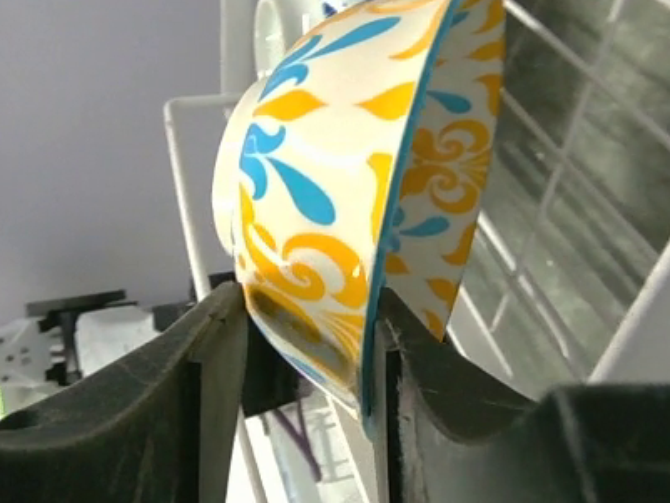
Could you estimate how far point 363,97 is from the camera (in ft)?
0.390

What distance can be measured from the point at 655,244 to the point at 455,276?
0.068 meters

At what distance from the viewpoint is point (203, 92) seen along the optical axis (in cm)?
62.4

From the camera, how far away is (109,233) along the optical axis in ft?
2.278

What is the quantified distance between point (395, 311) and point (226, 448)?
3.8 centimetres

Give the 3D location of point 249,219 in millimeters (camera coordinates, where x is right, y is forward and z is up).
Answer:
(-18, 136, 7)

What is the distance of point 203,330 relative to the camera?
110mm

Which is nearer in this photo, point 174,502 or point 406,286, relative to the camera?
point 174,502

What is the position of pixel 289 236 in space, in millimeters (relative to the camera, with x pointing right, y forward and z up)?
(-9, 129, 3)

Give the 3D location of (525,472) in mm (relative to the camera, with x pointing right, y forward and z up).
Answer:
(12, 42, -14)

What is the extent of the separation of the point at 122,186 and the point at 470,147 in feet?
1.737

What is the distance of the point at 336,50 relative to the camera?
0.130m

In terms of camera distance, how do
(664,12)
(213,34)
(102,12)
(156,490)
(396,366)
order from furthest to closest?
(213,34) > (102,12) > (664,12) > (396,366) > (156,490)

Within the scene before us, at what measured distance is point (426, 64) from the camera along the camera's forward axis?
0.115 m

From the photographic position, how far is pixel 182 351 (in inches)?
3.91

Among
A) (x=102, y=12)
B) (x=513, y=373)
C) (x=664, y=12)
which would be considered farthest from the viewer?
(x=102, y=12)

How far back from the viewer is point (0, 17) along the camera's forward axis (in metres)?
0.526

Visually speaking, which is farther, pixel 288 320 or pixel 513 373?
pixel 513 373

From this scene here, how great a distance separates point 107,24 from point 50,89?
80mm

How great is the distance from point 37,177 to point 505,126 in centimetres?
49.7

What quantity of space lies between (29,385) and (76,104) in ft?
0.852

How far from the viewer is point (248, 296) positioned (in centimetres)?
14.3

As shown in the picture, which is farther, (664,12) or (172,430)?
(664,12)
